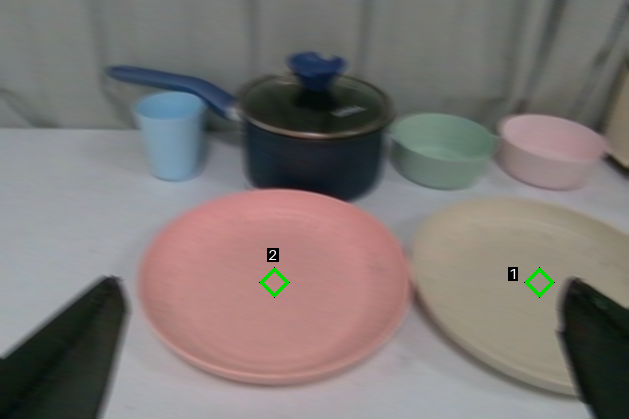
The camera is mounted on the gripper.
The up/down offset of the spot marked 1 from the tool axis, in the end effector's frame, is 0.25 meters down.
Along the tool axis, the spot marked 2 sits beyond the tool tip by 0.28 meters.
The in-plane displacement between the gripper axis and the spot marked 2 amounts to 0.02 meters to the left and 0.25 meters down.
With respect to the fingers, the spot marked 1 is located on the right.
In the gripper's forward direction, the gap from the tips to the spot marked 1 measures 0.28 meters.
